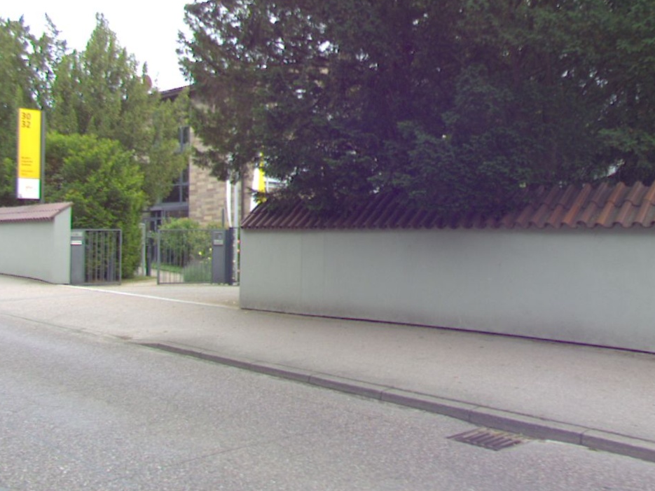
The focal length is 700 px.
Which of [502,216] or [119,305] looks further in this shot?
[119,305]

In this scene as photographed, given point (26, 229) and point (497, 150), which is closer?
point (497, 150)

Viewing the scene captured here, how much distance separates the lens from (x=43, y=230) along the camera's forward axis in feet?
66.2

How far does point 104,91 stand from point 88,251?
7450mm

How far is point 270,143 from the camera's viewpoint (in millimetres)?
12684

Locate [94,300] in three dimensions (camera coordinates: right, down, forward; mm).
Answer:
(-5088, 1169, 16291)

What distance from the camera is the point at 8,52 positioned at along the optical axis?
27309 mm

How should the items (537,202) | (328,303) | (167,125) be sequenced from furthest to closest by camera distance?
(167,125) → (328,303) → (537,202)

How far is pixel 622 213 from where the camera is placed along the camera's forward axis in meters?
7.90

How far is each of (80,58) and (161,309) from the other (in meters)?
16.0

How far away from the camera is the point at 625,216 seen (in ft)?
25.3

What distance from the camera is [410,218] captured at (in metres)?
10.3

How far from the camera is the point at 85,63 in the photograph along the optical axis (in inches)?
1006

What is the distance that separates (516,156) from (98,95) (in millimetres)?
19929

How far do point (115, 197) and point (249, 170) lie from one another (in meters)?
10.9

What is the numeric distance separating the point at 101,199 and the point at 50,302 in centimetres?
674

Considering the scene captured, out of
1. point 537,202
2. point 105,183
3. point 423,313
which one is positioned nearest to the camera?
point 537,202

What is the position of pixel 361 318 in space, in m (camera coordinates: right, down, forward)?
(0.56, 1.10, 10.97)

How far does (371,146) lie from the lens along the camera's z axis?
10086 millimetres

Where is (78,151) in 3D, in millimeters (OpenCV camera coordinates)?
(-7963, -2975, 23537)

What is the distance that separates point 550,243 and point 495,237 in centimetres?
81

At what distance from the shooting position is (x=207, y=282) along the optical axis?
75.3 ft

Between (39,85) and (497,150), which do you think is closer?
(497,150)
